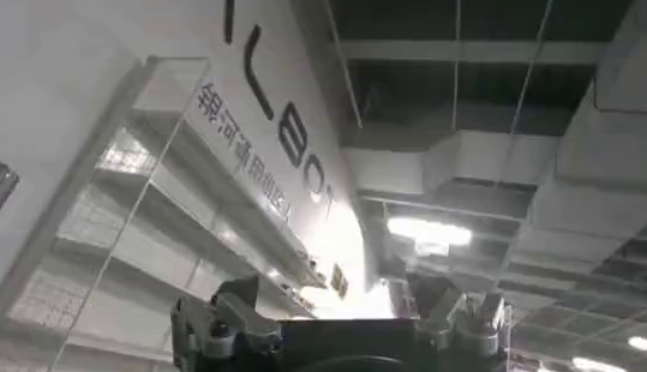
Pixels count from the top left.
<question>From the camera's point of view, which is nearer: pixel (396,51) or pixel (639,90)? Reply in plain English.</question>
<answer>Between pixel (396,51) and pixel (639,90), the one closer to the camera is pixel (639,90).</answer>
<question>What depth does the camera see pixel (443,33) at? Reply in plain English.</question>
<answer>Pixel (443,33) appears at a camera distance of 416 cm.</answer>
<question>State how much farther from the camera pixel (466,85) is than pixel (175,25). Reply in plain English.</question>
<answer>Subtracting the depth of pixel (175,25) from that of pixel (466,85) gives 298 cm.</answer>
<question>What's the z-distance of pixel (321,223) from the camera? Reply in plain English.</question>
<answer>The distance between the camera and pixel (321,223) comes out to 497 cm.</answer>
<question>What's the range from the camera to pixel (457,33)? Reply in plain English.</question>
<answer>Pixel (457,33) lies at roughly 410 cm from the camera.</answer>
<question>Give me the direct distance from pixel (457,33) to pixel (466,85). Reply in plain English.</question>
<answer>The distance of pixel (457,33) from pixel (466,85) is about 112 cm.</answer>
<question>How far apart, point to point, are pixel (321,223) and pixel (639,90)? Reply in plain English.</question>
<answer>The straight-line distance between pixel (321,223) and pixel (639,90) is 340 cm.</answer>
